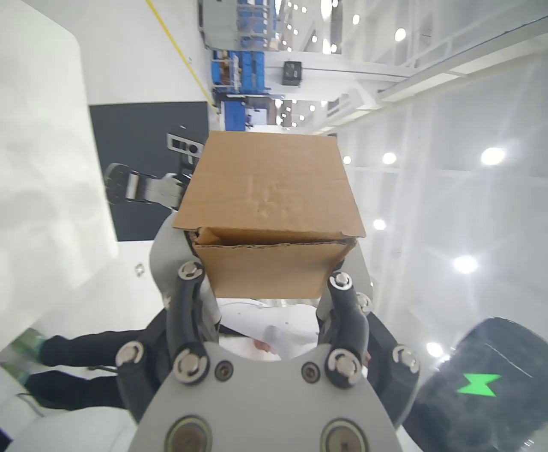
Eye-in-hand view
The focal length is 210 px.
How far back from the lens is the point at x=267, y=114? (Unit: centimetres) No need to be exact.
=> 736 cm
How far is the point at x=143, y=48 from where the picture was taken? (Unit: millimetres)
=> 2056 mm
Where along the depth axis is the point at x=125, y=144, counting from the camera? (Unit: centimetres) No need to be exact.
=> 103 cm
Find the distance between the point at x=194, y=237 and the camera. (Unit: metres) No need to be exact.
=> 0.09 m
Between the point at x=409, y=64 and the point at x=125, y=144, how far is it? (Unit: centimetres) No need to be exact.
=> 711 cm
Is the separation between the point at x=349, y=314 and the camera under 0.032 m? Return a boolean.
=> False
